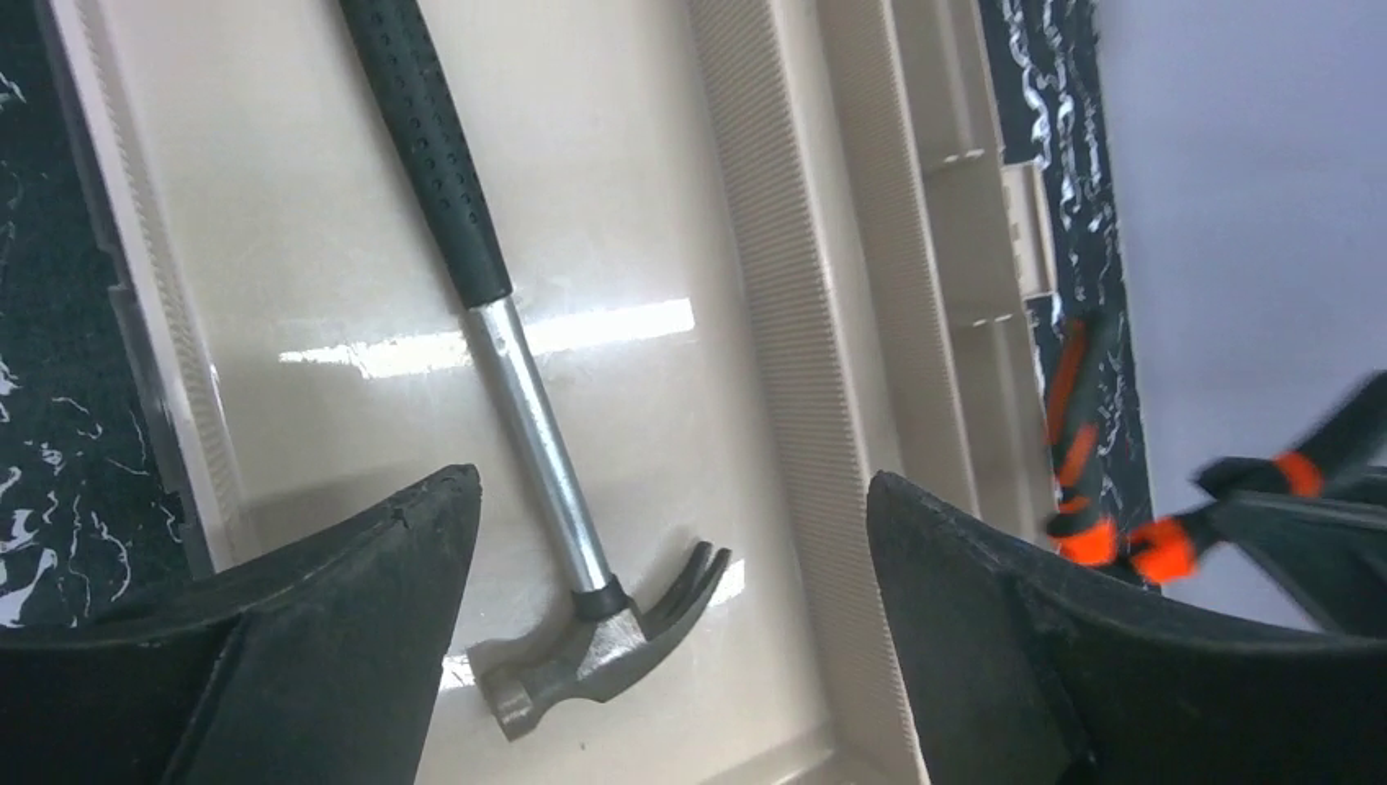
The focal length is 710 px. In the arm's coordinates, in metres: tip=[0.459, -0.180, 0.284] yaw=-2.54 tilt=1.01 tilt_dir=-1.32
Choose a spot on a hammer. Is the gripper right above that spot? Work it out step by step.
Hammer: at (589, 661)
Spot straight below the gripper: (573, 469)
Gap right in the image: about 0.005 m
Gap up in the image: about -0.054 m
Image right, in the arm's axes = (cos(yaw), sin(yaw)) = (cos(-2.54), sin(-2.54)) = (-0.824, -0.566)
Image up, in the arm's axes = (-sin(yaw), cos(yaw)) = (0.566, -0.824)
Move = gap right * image right + gap up * image up = 0.005 * (-0.824, -0.566) + (-0.054) * (0.566, -0.824) = (-0.035, 0.042) m
Goal = tip + move = (0.459, -0.180) + (-0.035, 0.042) = (0.424, -0.138) m
Distance to move = sqrt((-0.035)^2 + 0.042^2) = 0.055 m
Lined up (within 0.02 m)? 0.055 >= 0.02, so no
